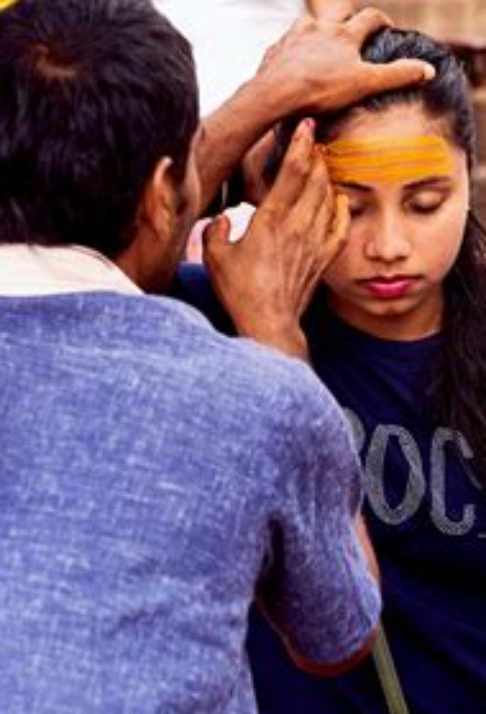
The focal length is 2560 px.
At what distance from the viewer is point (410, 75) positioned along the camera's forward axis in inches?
116

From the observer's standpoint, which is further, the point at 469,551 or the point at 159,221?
the point at 469,551

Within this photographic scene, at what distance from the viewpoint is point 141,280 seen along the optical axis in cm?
248

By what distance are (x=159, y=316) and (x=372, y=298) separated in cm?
72

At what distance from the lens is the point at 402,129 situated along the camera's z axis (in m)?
2.98

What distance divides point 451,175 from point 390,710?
645 mm

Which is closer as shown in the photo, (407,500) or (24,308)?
(24,308)

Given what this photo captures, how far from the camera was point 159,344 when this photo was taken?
2313 mm

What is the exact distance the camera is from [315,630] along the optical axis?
2471mm

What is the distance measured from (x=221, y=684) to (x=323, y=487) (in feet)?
0.71

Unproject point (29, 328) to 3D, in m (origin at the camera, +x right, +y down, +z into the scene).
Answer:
(-0.19, -0.03, 2.31)

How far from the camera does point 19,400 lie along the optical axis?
2.28 meters

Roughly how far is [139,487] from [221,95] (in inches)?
136

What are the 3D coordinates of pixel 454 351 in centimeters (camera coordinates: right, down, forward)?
(25, -1, 301)

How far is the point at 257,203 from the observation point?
310 centimetres

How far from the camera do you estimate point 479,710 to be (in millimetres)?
2965

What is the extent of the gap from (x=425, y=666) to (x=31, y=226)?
849 mm

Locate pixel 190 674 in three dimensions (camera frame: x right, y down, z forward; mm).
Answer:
(-46, 279, 2260)

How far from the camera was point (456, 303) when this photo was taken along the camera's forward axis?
3053 millimetres

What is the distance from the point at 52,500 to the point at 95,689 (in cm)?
17

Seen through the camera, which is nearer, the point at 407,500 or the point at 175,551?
the point at 175,551
